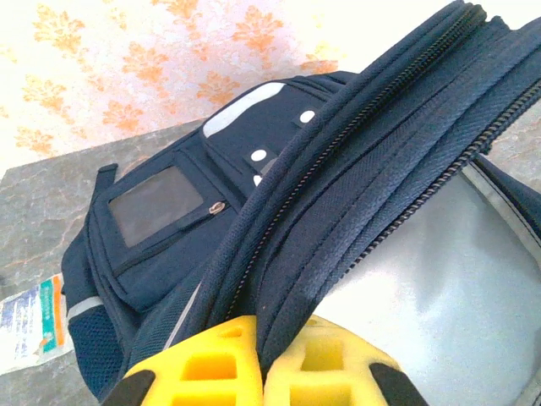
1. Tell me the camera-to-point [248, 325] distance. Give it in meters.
0.080 m.
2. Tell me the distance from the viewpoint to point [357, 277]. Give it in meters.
0.257 m.
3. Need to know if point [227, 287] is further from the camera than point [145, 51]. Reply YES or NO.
NO.
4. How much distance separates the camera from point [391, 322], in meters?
0.242 m.
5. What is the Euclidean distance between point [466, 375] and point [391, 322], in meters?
0.054 m.
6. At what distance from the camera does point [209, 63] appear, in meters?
0.415 m.
